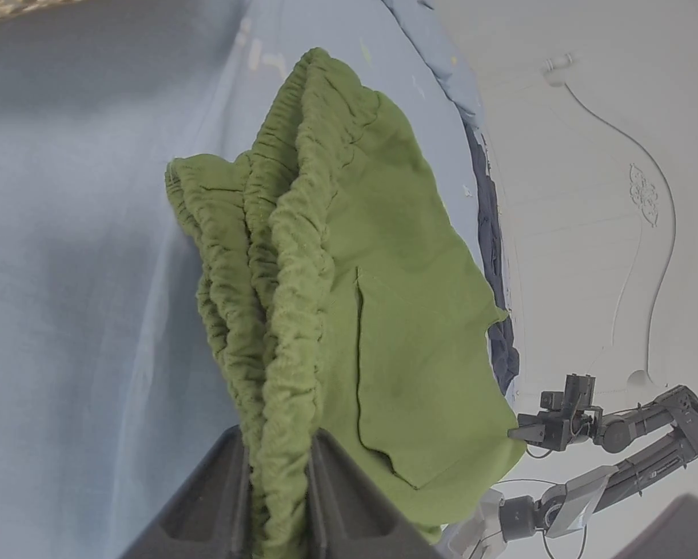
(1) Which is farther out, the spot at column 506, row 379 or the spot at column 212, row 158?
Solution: the spot at column 506, row 379
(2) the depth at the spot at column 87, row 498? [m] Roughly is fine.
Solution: 0.06 m
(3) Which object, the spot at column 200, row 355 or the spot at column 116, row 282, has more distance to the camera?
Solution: the spot at column 200, row 355
